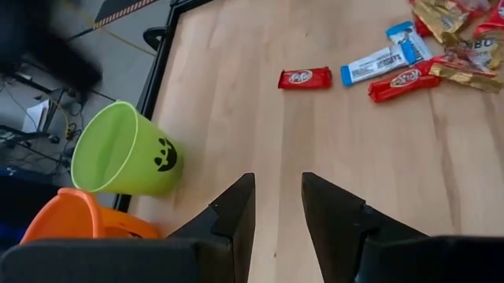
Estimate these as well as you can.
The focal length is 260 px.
[request] With the gripper at the image centre, which of its sides is less likely to bump the orange bucket seen at (72, 217), left or right?
A: left B: right
[reply] B: right
[request] Relative to the orange bucket seen at (72, 217), is the camera's pointing error a leftward one?
A: no B: yes
[reply] A: no
[request] With pixel columns counted from the left edge, is the centre column minus the green bucket seen at (127, 173)'s column negative or positive?
A: positive B: negative
[reply] A: positive
[request] Held at the same distance in front of a wrist camera, which would block more of the view, the green bucket seen at (127, 173) or the red candy bar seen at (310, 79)?
A: the green bucket B: the red candy bar
[reply] A: the green bucket
